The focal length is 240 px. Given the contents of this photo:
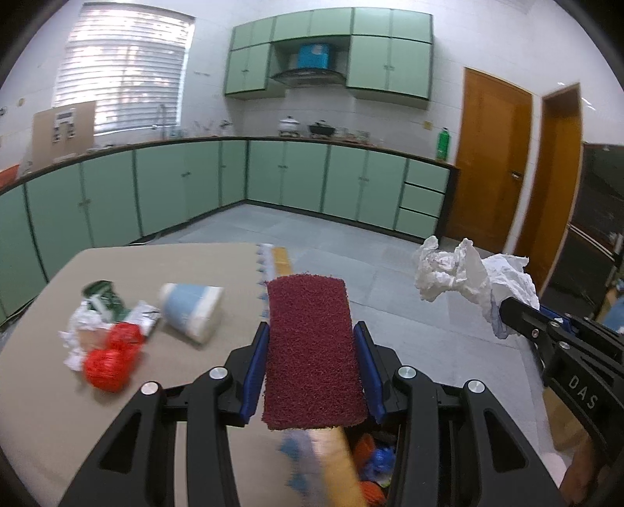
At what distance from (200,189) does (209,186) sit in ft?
0.38

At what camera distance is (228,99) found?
232.5cm

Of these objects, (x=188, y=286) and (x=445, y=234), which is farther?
(x=445, y=234)

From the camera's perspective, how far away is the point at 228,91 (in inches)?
85.59

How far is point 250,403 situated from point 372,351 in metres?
0.05

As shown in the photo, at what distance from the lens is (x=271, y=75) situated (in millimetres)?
2003

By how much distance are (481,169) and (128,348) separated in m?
2.85

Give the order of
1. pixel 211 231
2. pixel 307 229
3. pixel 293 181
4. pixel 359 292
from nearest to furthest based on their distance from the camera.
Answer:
pixel 359 292 → pixel 211 231 → pixel 307 229 → pixel 293 181

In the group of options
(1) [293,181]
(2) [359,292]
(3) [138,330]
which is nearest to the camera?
(3) [138,330]

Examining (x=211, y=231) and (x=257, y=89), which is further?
(x=257, y=89)

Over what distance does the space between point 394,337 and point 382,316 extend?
0.15m

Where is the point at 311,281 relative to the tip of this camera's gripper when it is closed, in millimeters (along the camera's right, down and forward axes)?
(0, -25, 7)

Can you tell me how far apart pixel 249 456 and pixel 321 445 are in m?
0.07

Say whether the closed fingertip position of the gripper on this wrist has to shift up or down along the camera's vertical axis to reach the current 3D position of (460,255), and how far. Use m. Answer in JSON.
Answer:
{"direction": "up", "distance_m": 0.041}

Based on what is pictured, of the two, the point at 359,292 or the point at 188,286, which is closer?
the point at 188,286

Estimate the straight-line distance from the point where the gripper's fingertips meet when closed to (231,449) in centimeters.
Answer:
14.6

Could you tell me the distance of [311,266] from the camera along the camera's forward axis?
1.47 meters

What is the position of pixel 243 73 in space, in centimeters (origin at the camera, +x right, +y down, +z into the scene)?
(-80.8, -221.6, 200.9)

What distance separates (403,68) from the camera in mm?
1478

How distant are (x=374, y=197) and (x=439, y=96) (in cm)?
141.1

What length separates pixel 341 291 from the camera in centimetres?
13.4

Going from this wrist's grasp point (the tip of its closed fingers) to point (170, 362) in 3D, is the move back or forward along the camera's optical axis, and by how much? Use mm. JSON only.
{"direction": "forward", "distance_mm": 92}

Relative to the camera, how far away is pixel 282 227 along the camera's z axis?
6.675 ft

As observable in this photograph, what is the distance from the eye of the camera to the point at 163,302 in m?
0.25

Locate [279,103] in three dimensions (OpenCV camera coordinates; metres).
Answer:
(-0.416, -1.992, 2.451)

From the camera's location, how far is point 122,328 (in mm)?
197

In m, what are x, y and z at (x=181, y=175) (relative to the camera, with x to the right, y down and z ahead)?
(-1.076, -0.735, 1.649)
